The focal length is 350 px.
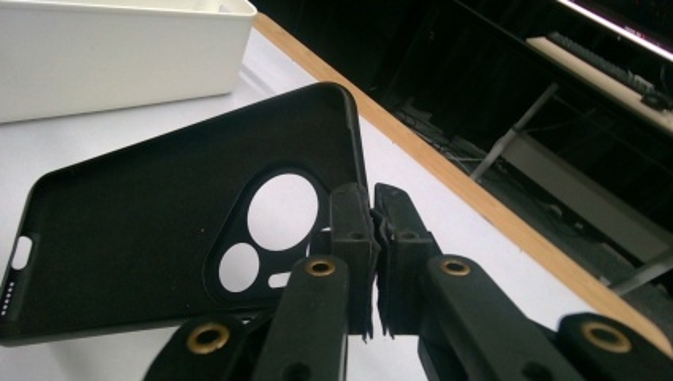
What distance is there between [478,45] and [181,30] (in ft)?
6.014

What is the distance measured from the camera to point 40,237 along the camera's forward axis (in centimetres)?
13.8

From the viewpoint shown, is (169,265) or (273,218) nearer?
(169,265)

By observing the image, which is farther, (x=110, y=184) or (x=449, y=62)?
(x=449, y=62)

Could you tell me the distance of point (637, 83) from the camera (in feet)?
3.844

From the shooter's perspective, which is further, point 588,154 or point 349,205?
point 588,154

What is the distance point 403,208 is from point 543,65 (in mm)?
1064

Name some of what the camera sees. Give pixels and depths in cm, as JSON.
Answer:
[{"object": "case", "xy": [143, 230], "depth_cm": 11.1}]

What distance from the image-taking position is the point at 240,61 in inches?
14.14

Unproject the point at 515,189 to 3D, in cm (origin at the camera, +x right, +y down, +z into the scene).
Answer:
(101.3, -0.3, 194.2)

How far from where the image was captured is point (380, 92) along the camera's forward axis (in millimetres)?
1585

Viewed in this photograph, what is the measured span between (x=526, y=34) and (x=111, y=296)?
2.074 metres

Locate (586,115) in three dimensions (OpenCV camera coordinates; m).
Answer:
(1.136, -0.341, 1.551)

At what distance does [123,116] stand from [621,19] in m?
1.598

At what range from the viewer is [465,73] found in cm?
188.5

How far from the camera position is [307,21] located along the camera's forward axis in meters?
1.419

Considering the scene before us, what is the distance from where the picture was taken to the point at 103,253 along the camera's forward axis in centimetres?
11.4

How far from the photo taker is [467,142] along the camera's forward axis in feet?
6.792
